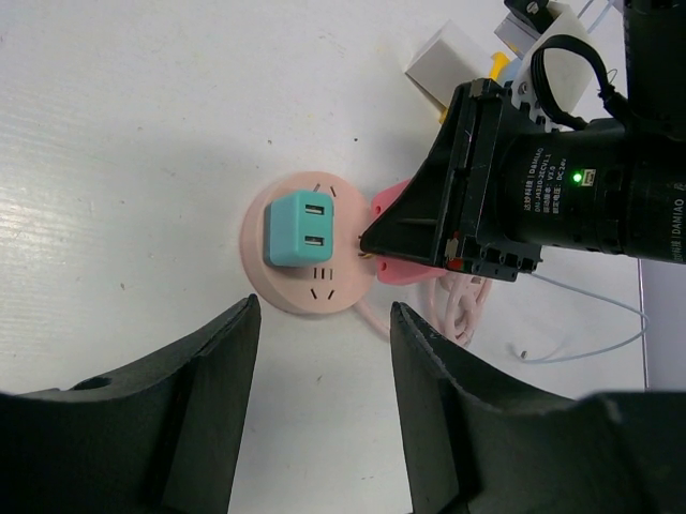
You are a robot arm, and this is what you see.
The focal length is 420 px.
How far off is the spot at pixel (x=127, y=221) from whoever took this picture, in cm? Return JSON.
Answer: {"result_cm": 25.2}
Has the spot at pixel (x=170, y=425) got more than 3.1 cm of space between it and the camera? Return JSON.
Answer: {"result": true}
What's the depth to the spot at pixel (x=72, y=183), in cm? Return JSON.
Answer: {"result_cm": 23.8}
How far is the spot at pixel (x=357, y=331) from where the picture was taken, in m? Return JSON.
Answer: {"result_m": 0.335}
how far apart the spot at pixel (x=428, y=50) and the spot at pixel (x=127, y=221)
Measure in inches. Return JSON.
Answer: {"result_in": 11.1}
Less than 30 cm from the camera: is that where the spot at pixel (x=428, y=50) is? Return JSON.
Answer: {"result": false}
